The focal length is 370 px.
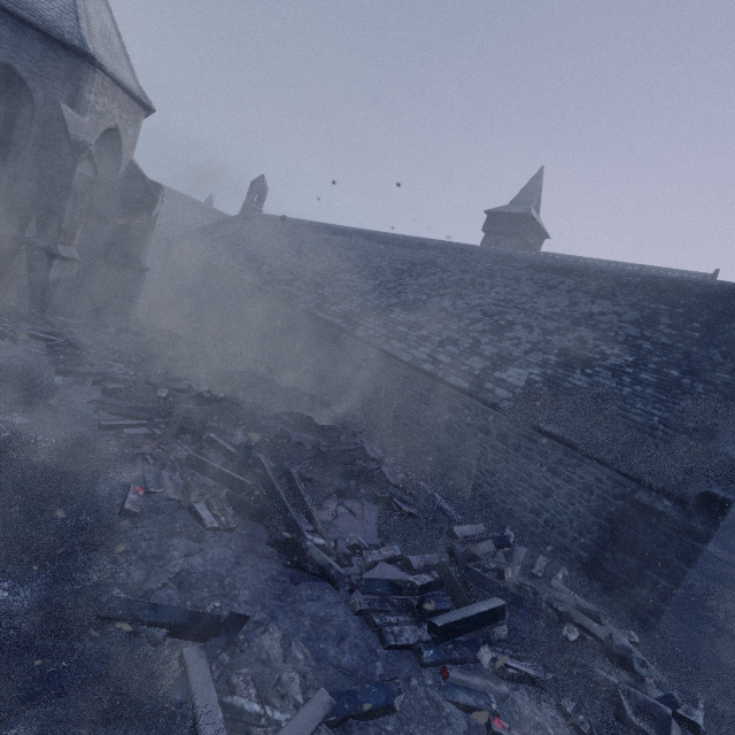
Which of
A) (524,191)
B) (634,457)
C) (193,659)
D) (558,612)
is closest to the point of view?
(193,659)

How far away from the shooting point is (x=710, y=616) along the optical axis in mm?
9352

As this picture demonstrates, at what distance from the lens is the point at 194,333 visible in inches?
594

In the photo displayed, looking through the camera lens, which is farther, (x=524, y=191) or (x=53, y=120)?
(x=524, y=191)

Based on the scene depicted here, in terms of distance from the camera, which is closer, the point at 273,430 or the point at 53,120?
the point at 273,430

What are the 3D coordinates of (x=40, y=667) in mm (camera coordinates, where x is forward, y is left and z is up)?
(3207, 2851, -2621)

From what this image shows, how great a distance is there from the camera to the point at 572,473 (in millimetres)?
8727

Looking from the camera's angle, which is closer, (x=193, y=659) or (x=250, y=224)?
(x=193, y=659)

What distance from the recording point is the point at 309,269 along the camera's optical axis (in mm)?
22266

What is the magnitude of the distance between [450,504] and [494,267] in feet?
38.4

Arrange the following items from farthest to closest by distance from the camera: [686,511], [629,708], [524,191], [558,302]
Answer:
1. [524,191]
2. [558,302]
3. [686,511]
4. [629,708]

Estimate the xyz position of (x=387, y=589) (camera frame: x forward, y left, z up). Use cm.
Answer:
(555, -30, -336)

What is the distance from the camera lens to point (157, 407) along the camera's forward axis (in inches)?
327

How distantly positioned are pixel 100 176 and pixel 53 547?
12.9m

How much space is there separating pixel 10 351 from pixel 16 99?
694 cm

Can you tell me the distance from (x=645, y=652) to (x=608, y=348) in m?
7.61

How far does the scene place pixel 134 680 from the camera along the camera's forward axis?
3.21 meters

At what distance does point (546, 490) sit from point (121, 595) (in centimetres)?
873

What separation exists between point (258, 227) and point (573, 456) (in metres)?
32.7

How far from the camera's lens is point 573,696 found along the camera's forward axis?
16.6ft

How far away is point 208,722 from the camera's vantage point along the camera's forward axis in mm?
3225

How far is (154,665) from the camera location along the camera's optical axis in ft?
11.1

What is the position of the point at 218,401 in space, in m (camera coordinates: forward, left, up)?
(9.02, 3.65, -0.83)
